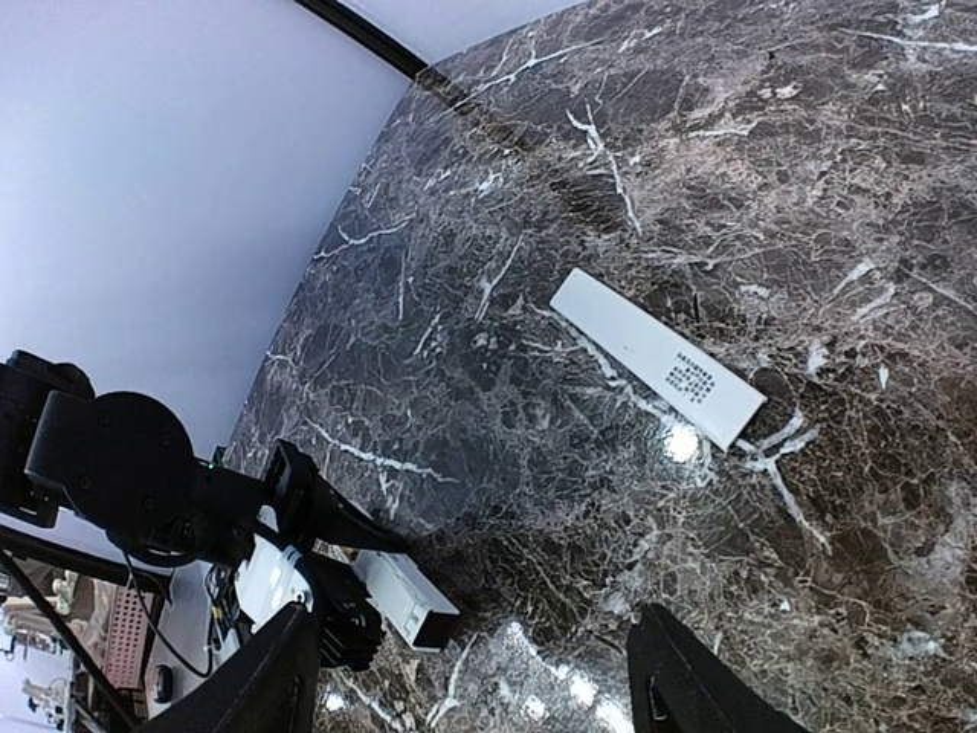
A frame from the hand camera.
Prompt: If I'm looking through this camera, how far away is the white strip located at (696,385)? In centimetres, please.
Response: 22.0 centimetres

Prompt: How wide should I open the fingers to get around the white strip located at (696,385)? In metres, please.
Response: 0.028 metres

